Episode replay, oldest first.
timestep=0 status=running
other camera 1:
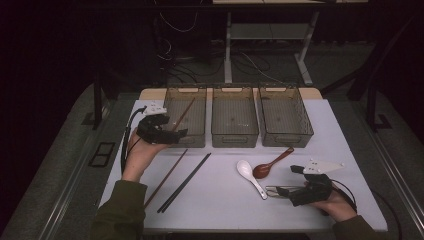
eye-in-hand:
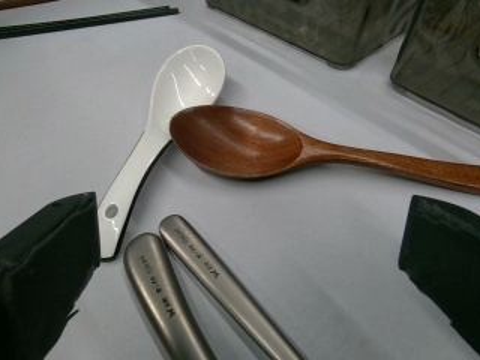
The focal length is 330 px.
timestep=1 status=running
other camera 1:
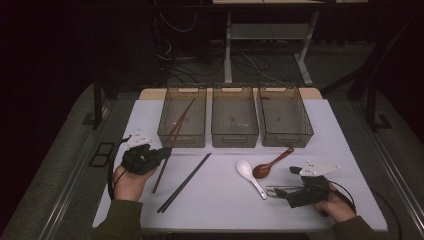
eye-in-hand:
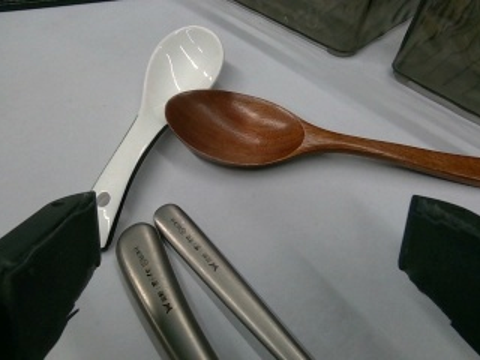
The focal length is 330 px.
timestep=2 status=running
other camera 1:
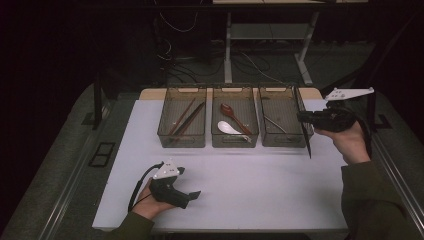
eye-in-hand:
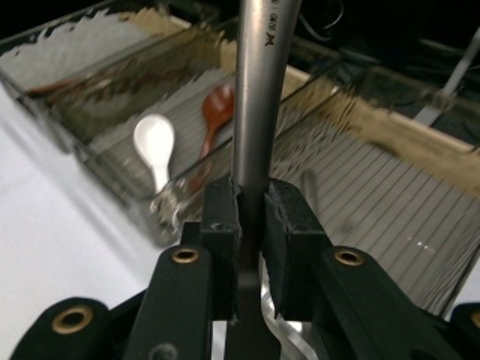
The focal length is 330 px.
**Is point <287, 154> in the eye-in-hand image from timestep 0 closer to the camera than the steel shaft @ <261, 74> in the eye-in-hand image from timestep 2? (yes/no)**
no

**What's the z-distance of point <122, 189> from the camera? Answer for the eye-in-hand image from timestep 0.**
14.3 cm

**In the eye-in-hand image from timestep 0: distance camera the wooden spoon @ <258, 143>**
16.0 cm

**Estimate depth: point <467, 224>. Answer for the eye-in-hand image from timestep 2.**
30.4 cm

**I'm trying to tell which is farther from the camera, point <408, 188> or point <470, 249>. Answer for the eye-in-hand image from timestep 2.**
point <408, 188>

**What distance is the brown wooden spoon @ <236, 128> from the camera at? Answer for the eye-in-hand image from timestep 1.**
15.2 cm

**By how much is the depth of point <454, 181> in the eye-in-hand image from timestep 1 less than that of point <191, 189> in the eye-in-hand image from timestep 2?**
10.8 cm

